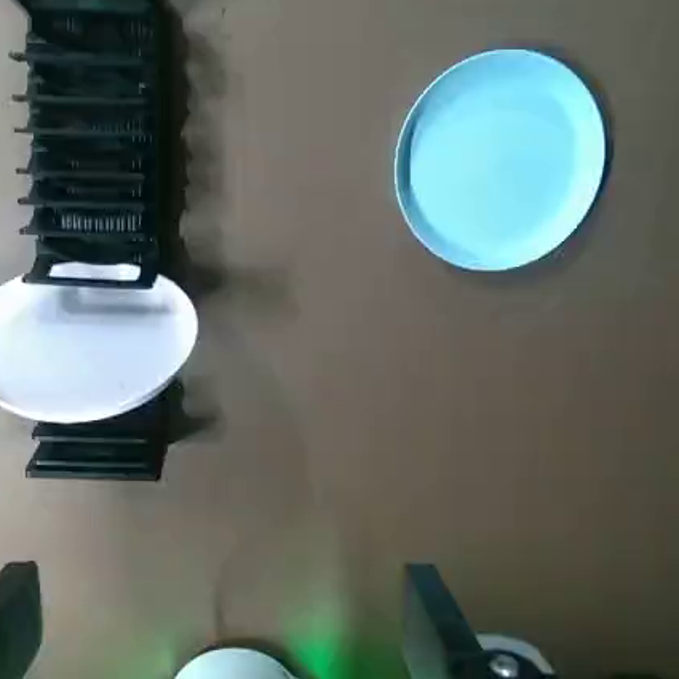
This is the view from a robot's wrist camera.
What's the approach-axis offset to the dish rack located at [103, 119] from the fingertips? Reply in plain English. Looks like 37 cm.
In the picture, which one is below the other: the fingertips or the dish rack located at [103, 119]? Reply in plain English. The fingertips appear below the dish rack located at [103, 119] in the picture.
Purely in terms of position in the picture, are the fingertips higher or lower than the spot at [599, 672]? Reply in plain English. The fingertips are higher in the picture.
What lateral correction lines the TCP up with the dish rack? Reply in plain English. 12 cm left to line up with the dish rack.
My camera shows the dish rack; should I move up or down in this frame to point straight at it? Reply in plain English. Up from the camera's view.
